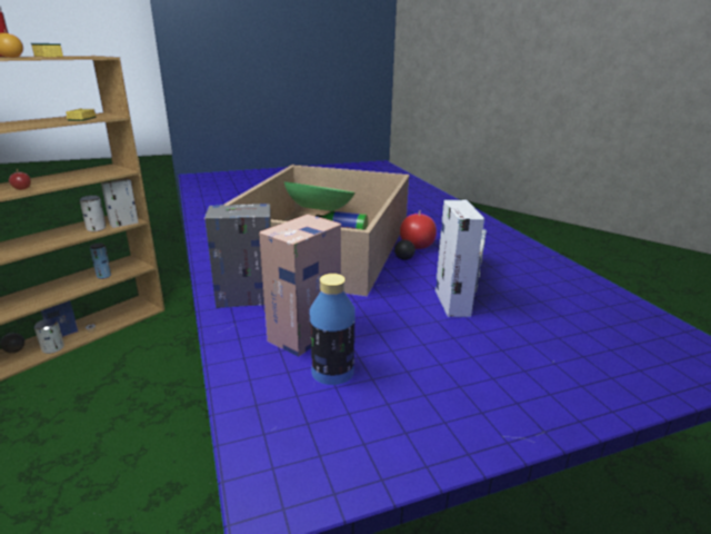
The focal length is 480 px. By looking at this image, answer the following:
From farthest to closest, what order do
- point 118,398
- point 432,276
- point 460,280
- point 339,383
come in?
point 118,398, point 432,276, point 460,280, point 339,383

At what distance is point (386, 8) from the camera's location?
5.248ft

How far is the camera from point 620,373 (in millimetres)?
661

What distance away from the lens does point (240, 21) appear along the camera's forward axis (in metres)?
1.469

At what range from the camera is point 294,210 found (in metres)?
1.255

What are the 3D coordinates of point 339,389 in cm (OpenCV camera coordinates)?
(-2.1, 15.8, 62.0)

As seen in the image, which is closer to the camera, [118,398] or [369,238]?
[369,238]

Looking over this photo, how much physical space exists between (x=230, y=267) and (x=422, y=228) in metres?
0.417

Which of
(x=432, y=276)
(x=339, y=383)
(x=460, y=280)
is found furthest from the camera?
(x=432, y=276)

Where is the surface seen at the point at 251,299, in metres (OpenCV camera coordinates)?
(-0.174, 0.055, 0.806)

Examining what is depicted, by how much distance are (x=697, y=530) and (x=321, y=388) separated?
1.152 meters

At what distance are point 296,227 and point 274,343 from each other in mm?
176

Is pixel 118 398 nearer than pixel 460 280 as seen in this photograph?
No

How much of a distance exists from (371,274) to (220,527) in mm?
775

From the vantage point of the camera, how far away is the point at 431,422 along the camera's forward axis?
57.0 cm

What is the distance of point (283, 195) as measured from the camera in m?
1.172

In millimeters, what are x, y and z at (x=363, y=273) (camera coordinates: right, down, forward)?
(14, 11, 831)

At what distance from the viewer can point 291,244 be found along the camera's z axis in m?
0.611

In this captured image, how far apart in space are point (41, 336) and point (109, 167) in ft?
2.226

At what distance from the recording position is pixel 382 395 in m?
0.612

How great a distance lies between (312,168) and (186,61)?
2.022 ft

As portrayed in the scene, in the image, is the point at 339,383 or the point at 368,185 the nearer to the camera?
the point at 339,383

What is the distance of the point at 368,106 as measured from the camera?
5.622 ft
